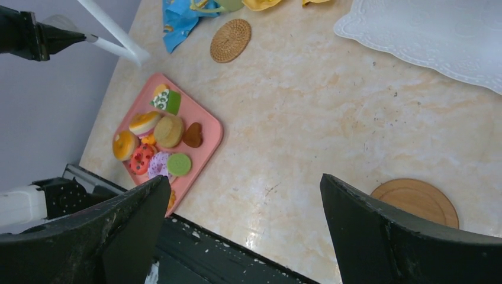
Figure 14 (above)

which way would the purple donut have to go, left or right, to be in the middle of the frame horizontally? Right
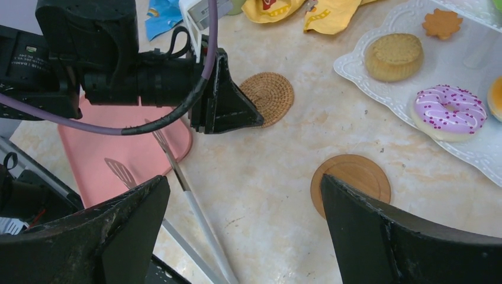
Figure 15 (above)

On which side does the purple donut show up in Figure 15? Right
